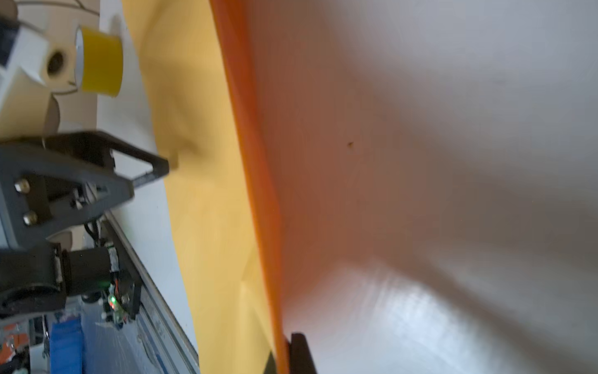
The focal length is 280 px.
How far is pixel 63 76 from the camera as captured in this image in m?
0.219

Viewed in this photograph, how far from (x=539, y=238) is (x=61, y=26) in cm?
77.3

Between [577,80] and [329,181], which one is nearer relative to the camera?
[577,80]

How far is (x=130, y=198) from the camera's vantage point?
20.0 cm

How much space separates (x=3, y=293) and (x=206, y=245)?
282 millimetres

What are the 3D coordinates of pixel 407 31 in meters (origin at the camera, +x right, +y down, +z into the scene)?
(0.045, -0.060, 0.117)

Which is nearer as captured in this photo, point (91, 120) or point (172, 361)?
point (172, 361)

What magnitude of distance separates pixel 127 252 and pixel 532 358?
470 millimetres

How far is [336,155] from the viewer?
0.144m

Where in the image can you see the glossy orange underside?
(253, 165)

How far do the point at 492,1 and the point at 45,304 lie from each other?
503 mm

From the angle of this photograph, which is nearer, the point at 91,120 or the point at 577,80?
the point at 577,80

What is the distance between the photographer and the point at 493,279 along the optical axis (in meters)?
0.101

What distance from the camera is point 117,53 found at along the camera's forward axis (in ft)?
1.347

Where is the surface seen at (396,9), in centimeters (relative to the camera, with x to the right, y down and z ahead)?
(4.1, -7.1, 12.1)

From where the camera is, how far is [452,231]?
0.358 feet

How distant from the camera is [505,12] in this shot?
95 mm

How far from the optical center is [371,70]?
0.129 metres
